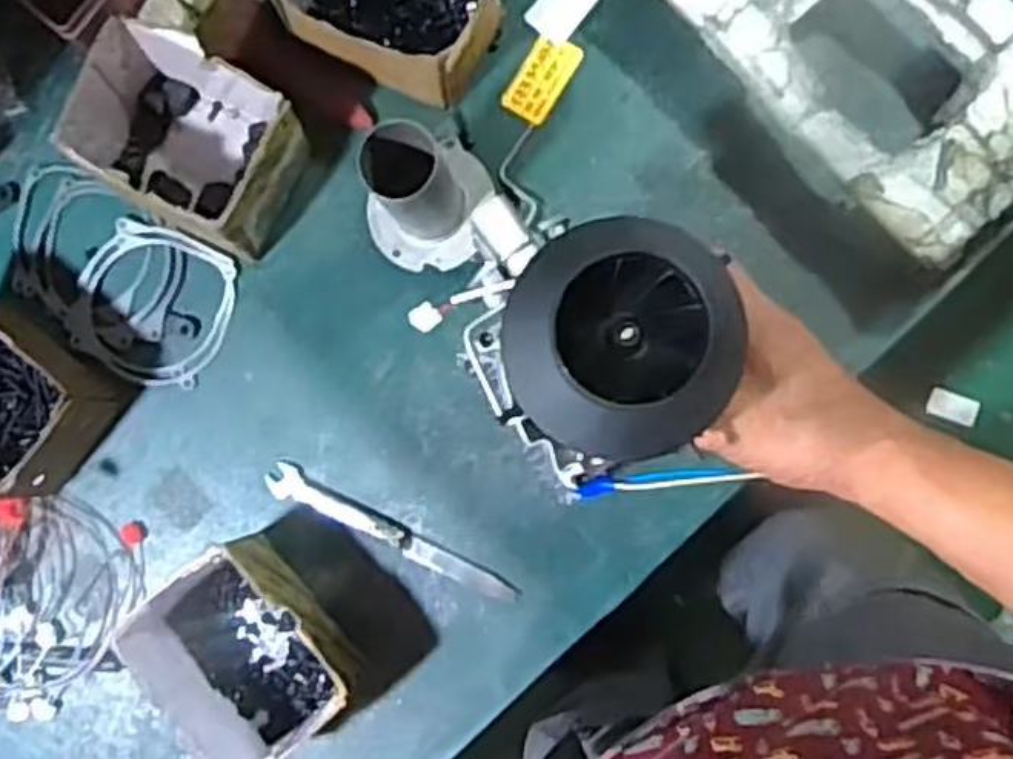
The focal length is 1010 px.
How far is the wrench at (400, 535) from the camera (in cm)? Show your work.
Edges: (269, 473), (517, 598)
Real span across the line of sight ≈ 21.2 cm
Span in the image = √((517 - 269)² + (598 - 473)²) = 278 px
Distance from the camera = focal length × real span / span in the image = 1010 × 21.2 / 278 = 77.0 cm
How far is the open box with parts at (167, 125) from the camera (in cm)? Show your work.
Edges: (74, 80), (295, 193)
Real span across the line of sight ≈ 18.2 cm
Span in the image = √((295 - 74)² + (193 - 80)²) = 248 px
Distance from the camera = focal length × real span / span in the image = 1010 × 18.2 / 248 = 74.1 cm
